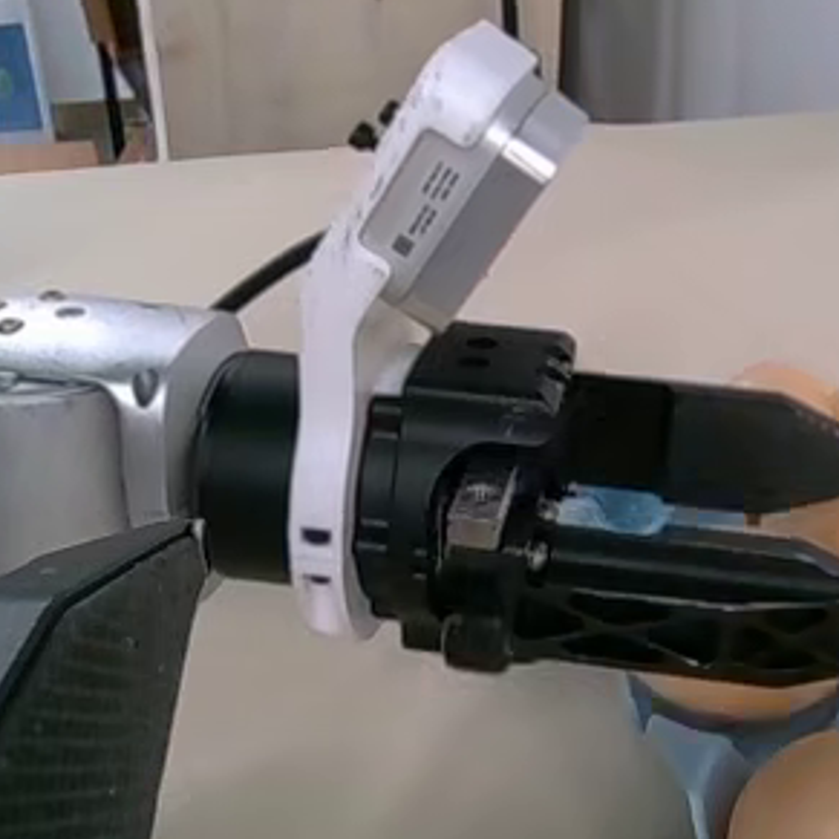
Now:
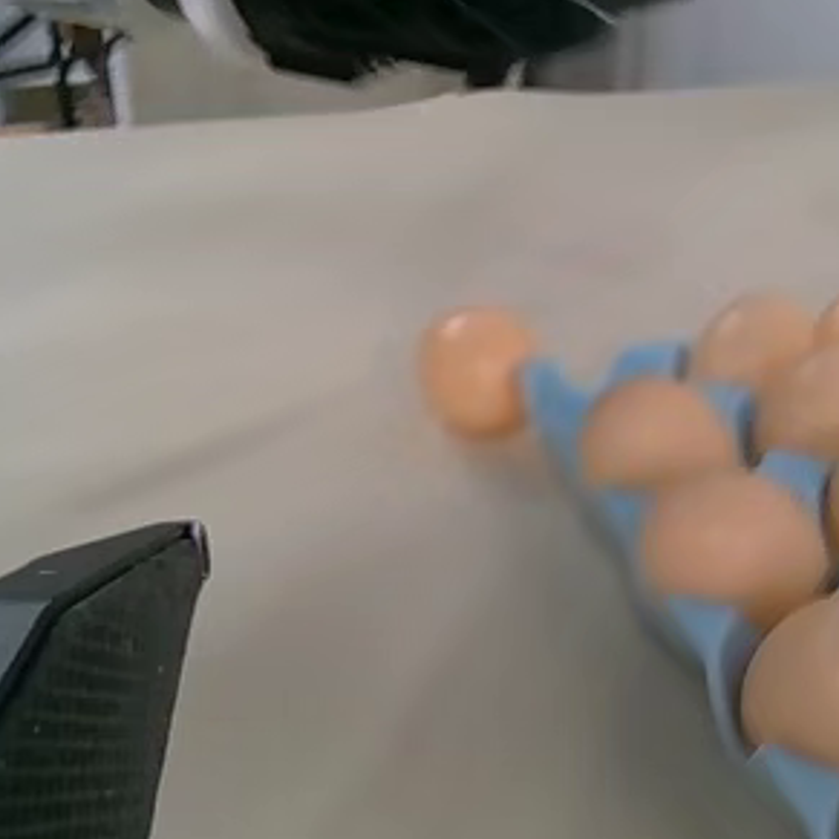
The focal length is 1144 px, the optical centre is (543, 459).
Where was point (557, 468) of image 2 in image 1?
hidden
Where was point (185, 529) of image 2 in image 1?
on the gripper
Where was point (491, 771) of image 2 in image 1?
out of view
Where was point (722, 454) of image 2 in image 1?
hidden
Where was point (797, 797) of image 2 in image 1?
out of view
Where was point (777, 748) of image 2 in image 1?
out of view
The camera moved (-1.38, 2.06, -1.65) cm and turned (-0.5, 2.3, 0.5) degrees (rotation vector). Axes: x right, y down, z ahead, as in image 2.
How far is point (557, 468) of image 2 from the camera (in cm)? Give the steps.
Match in image 1: hidden, so can't triangulate
Depth ≈ 36.0 cm
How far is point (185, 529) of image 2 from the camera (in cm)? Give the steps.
Match in image 1: it moves with the camera, so can't triangulate
Depth ≈ 9.7 cm
